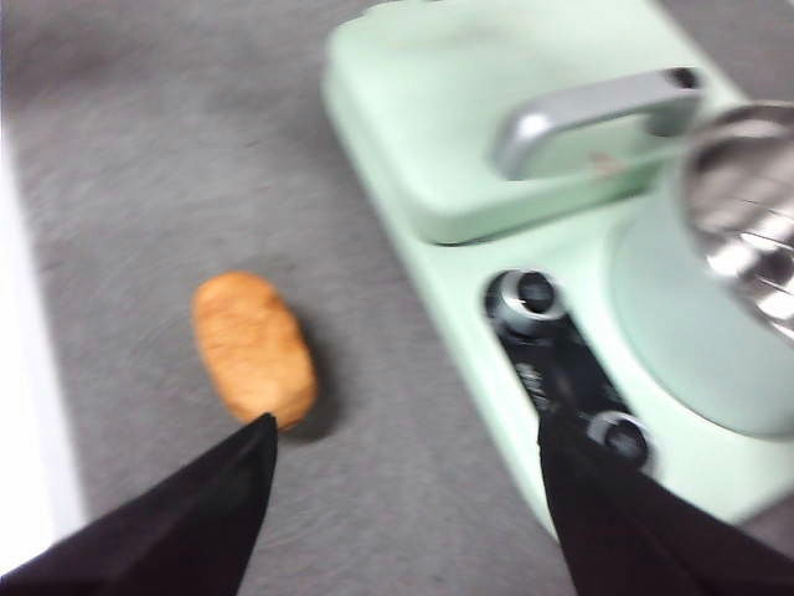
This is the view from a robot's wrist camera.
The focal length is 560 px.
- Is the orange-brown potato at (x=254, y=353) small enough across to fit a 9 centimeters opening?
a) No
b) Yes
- b)
